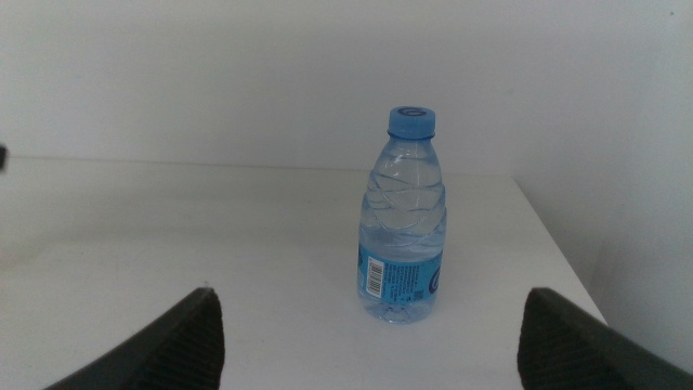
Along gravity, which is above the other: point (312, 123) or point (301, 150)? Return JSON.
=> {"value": "point (312, 123)"}
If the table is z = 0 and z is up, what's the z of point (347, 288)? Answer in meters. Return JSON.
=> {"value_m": 0.000}
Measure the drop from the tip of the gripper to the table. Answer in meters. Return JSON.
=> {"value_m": 0.174}
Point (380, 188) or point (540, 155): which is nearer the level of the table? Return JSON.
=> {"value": "point (540, 155)"}
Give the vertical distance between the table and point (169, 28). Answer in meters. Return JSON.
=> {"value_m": 0.172}
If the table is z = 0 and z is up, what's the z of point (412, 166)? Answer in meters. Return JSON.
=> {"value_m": 0.126}
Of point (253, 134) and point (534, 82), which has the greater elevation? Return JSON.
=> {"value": "point (534, 82)"}
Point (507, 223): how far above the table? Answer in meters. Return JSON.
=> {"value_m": 0.000}
